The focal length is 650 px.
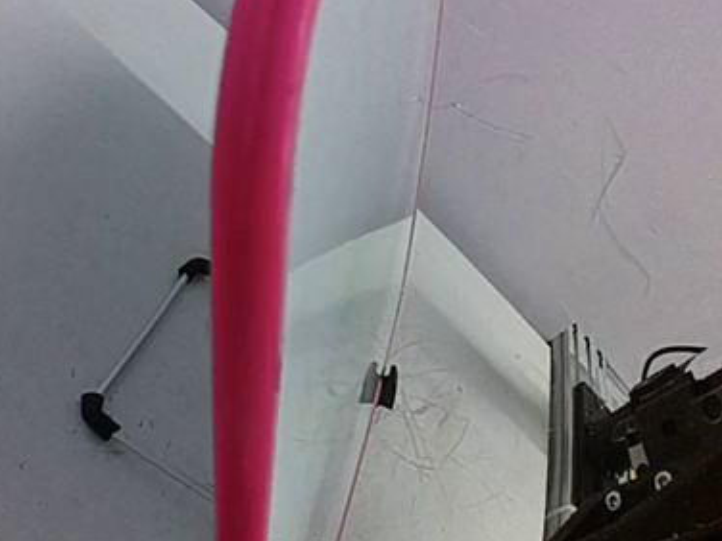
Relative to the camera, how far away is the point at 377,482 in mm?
421

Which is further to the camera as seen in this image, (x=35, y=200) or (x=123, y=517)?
(x=35, y=200)

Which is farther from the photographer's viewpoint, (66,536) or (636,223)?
(636,223)

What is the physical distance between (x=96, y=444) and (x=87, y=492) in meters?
0.027

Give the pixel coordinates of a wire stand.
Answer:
[98,417]

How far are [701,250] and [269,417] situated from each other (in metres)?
0.778

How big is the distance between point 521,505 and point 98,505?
373 mm

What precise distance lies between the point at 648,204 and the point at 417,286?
1.005 feet

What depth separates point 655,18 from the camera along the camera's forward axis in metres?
0.621

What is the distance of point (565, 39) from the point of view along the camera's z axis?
656 mm

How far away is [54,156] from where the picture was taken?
1.279 ft

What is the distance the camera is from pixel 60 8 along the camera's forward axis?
50.1 centimetres

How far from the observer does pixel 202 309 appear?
405mm

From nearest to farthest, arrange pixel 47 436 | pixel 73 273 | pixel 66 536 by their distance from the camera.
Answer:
pixel 66 536, pixel 47 436, pixel 73 273

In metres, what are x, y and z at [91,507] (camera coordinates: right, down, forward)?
(-0.121, 0.111, 0.270)

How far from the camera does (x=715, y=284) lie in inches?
28.66

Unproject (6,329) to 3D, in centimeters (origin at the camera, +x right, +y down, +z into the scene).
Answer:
(-17.6, 3.0, 29.2)

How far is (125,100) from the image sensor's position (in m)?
0.483
